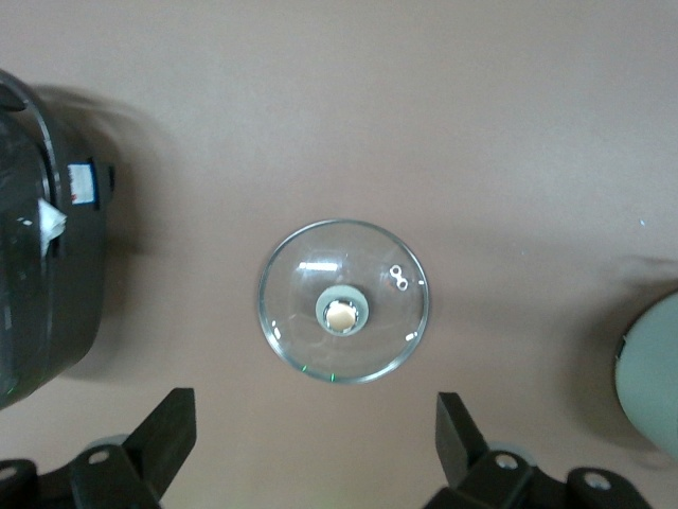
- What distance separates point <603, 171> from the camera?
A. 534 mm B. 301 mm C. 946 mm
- A
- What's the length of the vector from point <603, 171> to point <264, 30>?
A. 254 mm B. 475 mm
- B
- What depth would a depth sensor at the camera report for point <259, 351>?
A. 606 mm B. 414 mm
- A
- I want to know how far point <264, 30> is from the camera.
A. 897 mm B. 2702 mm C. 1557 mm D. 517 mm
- D
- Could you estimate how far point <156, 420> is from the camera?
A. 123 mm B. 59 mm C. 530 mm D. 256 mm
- A
